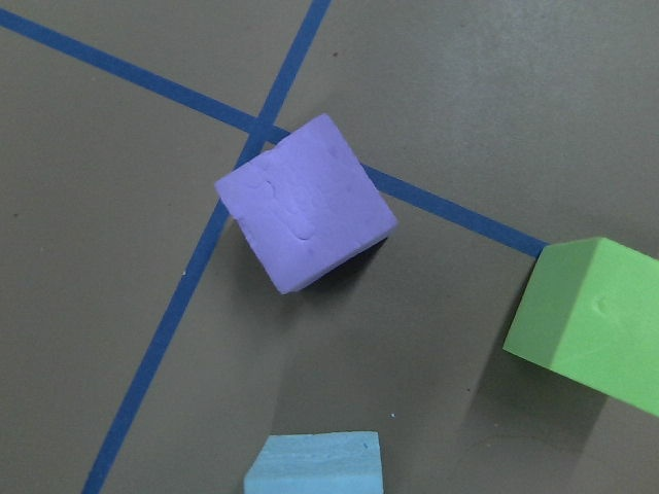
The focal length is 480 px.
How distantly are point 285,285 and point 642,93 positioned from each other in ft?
0.721

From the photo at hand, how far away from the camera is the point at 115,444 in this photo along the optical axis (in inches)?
10.15

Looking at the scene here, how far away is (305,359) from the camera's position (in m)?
0.256

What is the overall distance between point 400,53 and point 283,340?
172 millimetres

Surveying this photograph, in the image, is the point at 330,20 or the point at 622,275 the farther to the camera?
the point at 330,20

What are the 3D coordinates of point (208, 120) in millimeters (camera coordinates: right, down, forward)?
(-69, -71, 270)

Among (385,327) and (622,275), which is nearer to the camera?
(622,275)

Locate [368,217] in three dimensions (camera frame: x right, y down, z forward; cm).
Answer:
(1.6, -1.2, 20.3)

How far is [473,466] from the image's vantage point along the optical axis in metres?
0.248

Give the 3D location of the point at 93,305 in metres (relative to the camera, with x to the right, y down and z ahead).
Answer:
(-0.132, 0.033, 0.265)

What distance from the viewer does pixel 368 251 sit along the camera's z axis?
259mm

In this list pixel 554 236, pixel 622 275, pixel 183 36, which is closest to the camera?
pixel 622 275

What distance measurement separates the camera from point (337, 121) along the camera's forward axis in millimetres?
266

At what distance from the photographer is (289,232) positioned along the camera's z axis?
205 millimetres

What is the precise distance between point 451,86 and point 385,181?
64 millimetres

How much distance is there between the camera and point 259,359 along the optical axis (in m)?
0.258

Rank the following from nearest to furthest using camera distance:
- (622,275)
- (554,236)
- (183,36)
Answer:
(622,275)
(554,236)
(183,36)

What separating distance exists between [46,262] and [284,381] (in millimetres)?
150

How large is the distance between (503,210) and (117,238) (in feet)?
0.700

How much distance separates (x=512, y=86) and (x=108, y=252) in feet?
0.795

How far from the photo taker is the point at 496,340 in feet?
0.825

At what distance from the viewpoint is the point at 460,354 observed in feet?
0.827

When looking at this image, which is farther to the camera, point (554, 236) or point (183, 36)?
point (183, 36)
